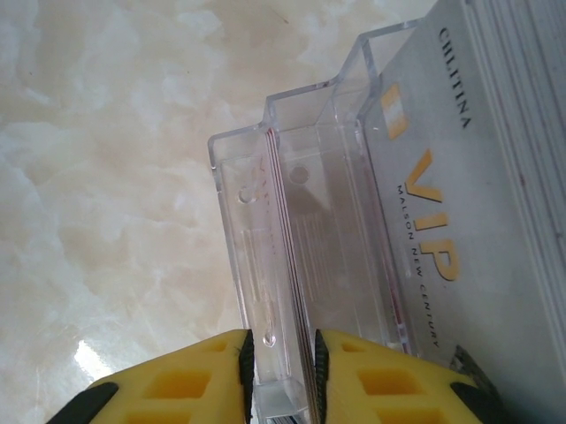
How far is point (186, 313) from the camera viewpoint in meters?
0.151

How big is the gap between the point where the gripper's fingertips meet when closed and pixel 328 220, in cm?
6.3

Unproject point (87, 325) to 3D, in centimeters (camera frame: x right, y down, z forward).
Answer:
(-8.7, 4.9, 15.3)

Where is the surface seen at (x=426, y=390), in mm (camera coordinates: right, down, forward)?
(26, 31, 61)

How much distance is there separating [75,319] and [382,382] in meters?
0.140

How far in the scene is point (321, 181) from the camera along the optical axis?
14.5 centimetres

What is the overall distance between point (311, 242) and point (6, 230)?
141mm

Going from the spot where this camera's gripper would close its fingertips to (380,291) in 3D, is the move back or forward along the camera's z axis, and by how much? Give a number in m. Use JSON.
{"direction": "forward", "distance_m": 0.041}

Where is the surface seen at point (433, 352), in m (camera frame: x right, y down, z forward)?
(0.035, 0.031, 0.080)

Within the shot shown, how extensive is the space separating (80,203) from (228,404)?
131mm

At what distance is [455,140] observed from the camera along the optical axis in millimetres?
61

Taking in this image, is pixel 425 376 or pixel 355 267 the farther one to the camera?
pixel 355 267

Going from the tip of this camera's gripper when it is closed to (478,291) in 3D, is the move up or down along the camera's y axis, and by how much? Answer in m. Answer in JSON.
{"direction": "up", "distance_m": 0.022}

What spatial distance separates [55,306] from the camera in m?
0.154

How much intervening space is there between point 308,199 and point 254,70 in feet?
0.219

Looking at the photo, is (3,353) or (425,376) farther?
(3,353)

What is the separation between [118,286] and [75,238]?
0.030 meters

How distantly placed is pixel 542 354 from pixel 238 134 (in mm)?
134

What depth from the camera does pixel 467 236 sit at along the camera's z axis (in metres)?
0.063

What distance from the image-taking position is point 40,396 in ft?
0.495

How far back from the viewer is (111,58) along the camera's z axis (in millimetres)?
164

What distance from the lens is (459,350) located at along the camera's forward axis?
70mm

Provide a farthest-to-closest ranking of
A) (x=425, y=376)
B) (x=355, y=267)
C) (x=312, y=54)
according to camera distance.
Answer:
(x=312, y=54) > (x=355, y=267) > (x=425, y=376)

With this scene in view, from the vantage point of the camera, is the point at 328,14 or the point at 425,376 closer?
the point at 425,376

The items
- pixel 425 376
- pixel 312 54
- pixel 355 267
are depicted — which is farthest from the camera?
pixel 312 54

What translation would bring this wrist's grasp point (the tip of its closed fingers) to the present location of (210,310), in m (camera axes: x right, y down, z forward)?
(-0.032, 0.006, 0.057)

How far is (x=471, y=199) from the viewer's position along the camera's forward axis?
0.060m
